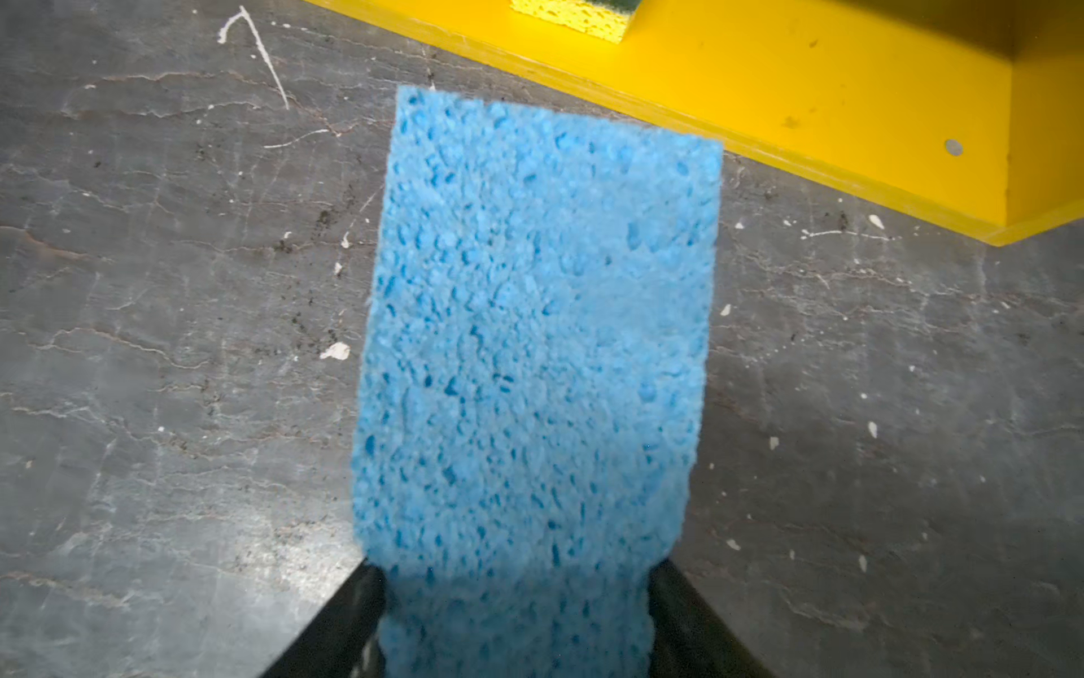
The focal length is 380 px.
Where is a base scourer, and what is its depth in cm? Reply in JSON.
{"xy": [536, 340], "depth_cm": 8.2}
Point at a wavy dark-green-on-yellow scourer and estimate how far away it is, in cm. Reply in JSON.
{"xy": [596, 24], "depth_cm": 19.9}
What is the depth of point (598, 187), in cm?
8.4
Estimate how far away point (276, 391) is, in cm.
17.1
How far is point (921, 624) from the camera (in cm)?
16.5
